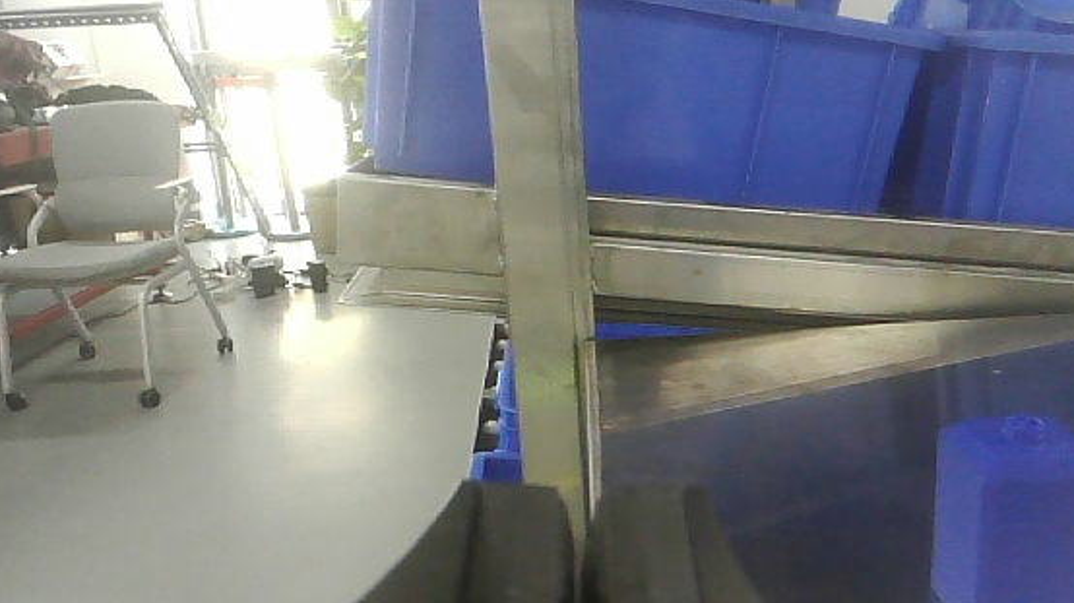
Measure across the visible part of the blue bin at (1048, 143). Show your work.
Physical size ≈ 14.6 cm
Edges: (1043, 224), (1057, 34)
Apparent size = √((1057 − 1043)² + (224 − 34)²) = 191 px
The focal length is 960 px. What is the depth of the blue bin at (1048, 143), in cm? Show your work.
Distance = focal length × physical size ÷ apparent size = 960 × 14.6 ÷ 191 = 73.4 cm
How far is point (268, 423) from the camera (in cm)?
250.0
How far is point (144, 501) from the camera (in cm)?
211.0
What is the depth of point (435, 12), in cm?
72.1
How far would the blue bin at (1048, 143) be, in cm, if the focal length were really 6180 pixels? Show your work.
Distance = focal length × physical size ÷ apparent size = 6180 × 14.6 ÷ 191 = 472.4 cm
